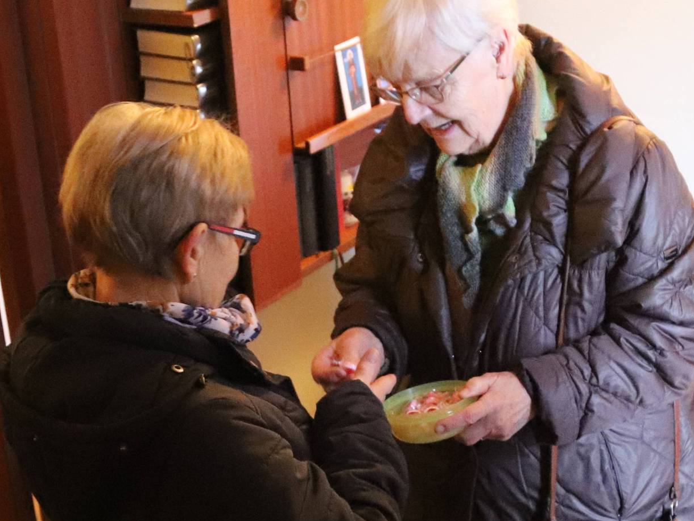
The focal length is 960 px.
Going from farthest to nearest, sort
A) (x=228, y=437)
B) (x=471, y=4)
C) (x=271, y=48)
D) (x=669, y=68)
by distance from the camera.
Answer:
(x=669, y=68) → (x=271, y=48) → (x=471, y=4) → (x=228, y=437)

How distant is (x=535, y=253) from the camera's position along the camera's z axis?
60.2 inches

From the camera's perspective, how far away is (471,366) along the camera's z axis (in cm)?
163

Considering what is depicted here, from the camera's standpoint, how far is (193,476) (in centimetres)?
109

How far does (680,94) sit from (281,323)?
4.00ft

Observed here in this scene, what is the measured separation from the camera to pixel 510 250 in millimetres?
1547

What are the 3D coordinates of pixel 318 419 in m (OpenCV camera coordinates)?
(-0.04, 0.22, 1.31)

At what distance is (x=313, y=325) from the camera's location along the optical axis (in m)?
2.73

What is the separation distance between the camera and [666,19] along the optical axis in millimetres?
2526

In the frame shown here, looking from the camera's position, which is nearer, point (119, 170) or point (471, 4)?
point (119, 170)

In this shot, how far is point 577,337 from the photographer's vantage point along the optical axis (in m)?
1.58

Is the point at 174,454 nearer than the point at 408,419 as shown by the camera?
Yes

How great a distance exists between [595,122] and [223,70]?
2.92ft

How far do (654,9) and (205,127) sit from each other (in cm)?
172

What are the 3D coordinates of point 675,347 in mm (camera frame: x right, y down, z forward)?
(527, 139, 1550)

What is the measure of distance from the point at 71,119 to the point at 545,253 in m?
1.00

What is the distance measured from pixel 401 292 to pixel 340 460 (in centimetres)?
55

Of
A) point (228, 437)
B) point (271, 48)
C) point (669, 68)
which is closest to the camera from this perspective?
point (228, 437)

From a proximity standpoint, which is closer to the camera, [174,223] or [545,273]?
[174,223]

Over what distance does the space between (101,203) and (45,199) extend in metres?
0.95

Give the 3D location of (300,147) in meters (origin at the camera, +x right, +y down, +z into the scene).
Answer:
(-0.11, -0.27, 2.28)

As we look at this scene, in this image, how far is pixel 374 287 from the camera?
183cm

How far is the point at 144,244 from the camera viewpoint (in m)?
1.17
